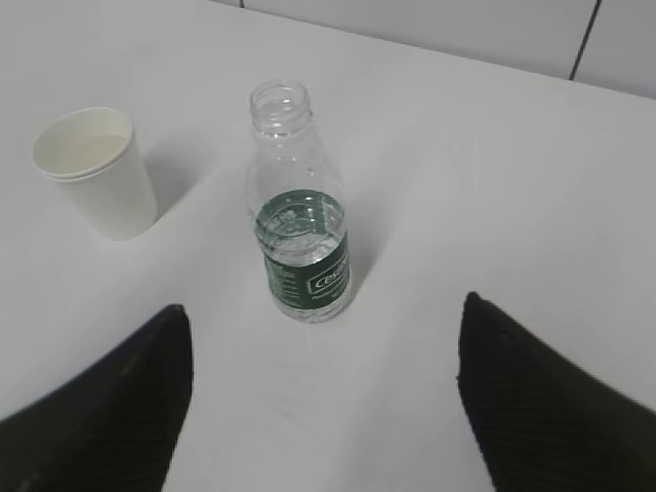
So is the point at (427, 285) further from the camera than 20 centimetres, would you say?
yes
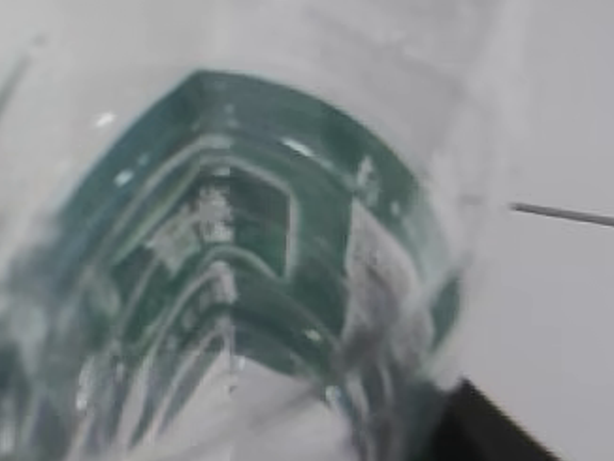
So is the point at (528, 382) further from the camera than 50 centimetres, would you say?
no
